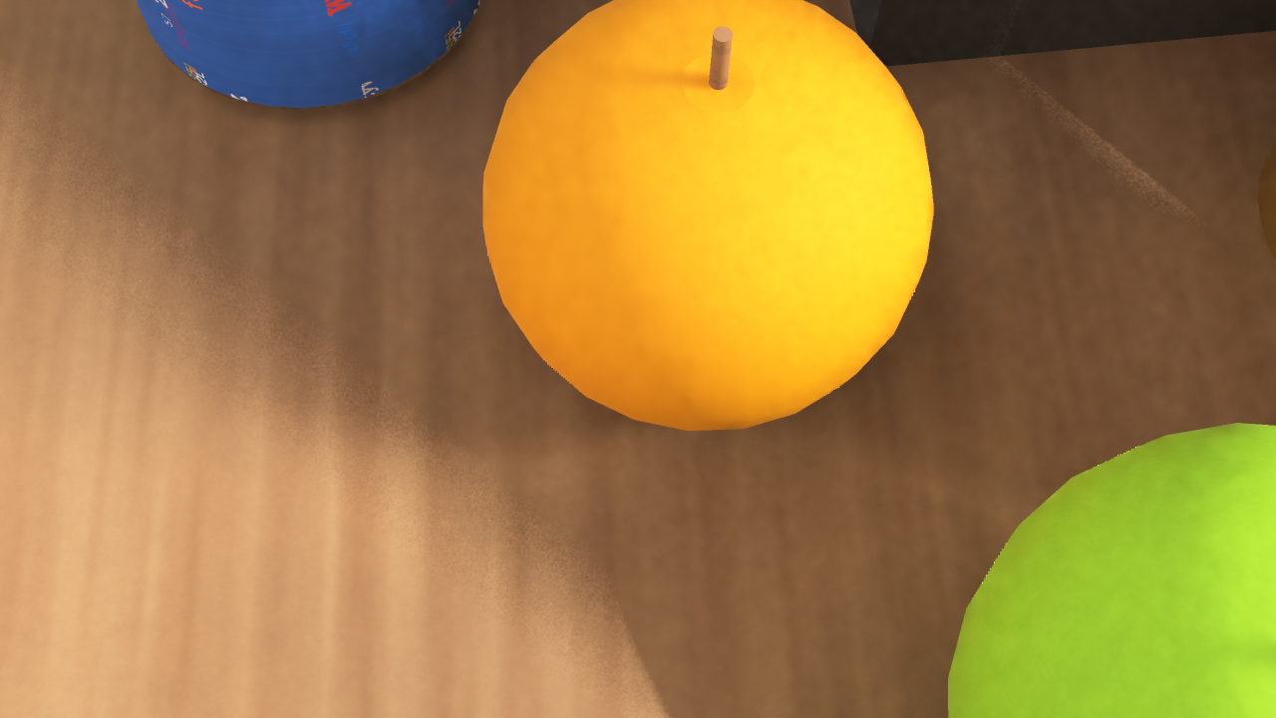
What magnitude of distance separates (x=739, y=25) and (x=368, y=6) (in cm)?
7.4

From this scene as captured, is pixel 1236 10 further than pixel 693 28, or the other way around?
pixel 1236 10

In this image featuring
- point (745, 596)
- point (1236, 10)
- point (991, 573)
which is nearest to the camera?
point (991, 573)

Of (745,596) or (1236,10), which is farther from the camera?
(1236,10)

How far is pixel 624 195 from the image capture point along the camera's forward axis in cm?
19.5

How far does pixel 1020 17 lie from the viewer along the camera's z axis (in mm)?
268

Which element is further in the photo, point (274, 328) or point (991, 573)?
point (274, 328)

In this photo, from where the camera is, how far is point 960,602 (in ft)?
0.757

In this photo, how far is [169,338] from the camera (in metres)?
0.250

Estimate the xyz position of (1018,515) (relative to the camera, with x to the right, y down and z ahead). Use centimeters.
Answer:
(6.1, 2.5, 23.7)

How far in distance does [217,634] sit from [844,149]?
0.120m

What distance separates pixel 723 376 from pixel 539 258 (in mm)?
30

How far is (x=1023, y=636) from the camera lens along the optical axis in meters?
0.174

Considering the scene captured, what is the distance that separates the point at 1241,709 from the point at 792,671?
0.083 m

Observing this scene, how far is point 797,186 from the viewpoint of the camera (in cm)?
19.5

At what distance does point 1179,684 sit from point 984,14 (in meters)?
0.145

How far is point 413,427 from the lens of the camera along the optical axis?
243 mm

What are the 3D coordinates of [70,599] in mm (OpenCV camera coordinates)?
(-88, 37, 230)

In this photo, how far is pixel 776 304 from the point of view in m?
0.197

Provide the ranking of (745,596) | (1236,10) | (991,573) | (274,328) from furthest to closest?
(1236,10) > (274,328) > (745,596) > (991,573)

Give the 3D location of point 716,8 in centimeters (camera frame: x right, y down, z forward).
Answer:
(1.1, -4.9, 20.5)

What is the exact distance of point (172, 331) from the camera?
0.251 meters

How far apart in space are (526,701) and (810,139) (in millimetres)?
94
